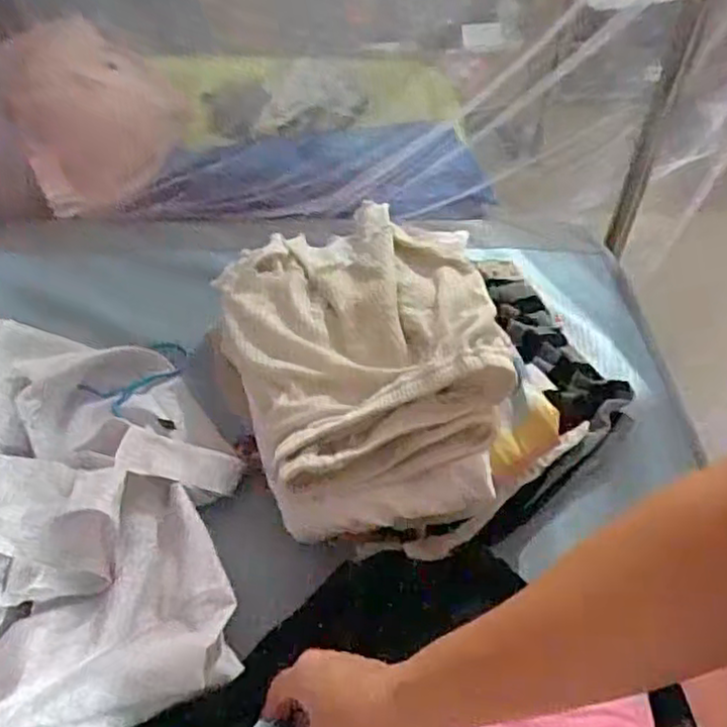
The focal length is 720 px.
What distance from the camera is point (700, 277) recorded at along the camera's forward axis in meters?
1.024

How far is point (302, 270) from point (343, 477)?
0.213 metres

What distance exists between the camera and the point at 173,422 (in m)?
0.674

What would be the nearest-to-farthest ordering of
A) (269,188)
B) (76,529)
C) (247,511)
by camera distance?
(76,529) → (247,511) → (269,188)

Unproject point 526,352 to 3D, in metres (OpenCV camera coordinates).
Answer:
(0.152, -0.010, 0.673)

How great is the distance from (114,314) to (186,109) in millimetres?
510

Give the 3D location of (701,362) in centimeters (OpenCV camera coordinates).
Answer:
(50.8, -0.1, 109.0)

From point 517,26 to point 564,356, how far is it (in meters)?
1.458

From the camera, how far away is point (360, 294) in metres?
0.632

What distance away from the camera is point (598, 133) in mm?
918

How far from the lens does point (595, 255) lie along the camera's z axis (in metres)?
0.924

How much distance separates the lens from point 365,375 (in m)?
0.581

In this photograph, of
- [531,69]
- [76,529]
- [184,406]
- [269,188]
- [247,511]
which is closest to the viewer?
[76,529]

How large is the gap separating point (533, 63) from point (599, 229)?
310 mm

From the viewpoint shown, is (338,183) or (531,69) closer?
(531,69)

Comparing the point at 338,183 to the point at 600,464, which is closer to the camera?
the point at 600,464

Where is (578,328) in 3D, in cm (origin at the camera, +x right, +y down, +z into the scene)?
(22.6, -3.7, 76.4)

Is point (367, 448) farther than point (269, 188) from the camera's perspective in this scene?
No

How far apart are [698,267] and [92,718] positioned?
919 mm

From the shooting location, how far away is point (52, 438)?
640mm

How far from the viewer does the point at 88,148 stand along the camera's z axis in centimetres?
107.8

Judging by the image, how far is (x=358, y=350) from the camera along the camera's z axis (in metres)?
0.603

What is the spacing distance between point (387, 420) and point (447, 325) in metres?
0.090
